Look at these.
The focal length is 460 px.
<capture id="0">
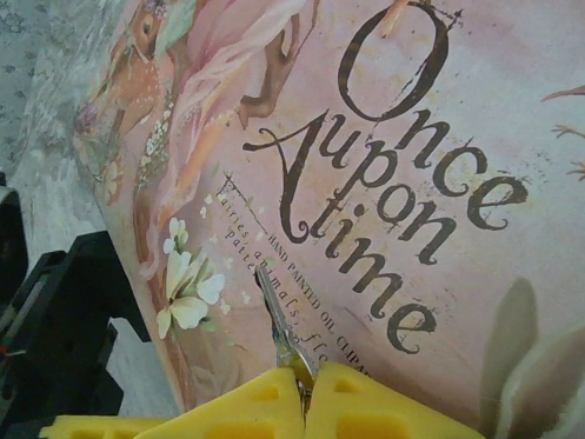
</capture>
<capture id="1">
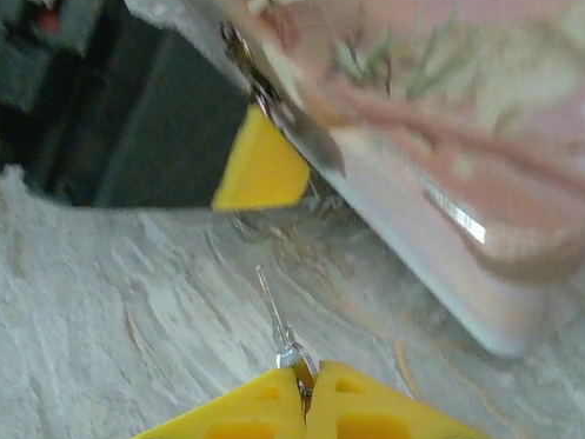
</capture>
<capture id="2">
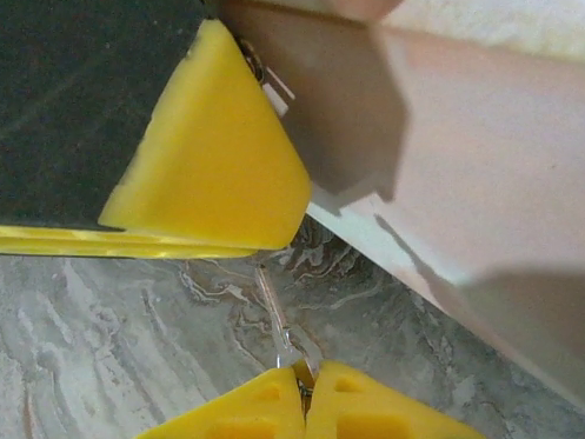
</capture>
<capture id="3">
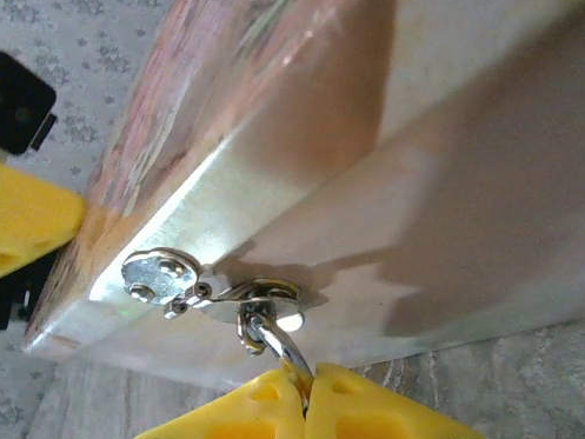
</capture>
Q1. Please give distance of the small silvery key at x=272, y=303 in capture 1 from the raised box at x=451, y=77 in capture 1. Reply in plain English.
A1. The distance separating the small silvery key at x=272, y=303 in capture 1 and the raised box at x=451, y=77 in capture 1 is roughly 12.4 cm.

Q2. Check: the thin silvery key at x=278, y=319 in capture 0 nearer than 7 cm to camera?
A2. No.

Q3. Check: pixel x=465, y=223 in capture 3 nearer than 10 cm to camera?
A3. Yes.

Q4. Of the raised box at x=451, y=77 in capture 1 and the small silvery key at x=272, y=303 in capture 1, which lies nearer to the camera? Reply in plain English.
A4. Comparing the raised box at x=451, y=77 in capture 1 and the small silvery key at x=272, y=303 in capture 1, the smaller distance from the camera belongs to the raised box.

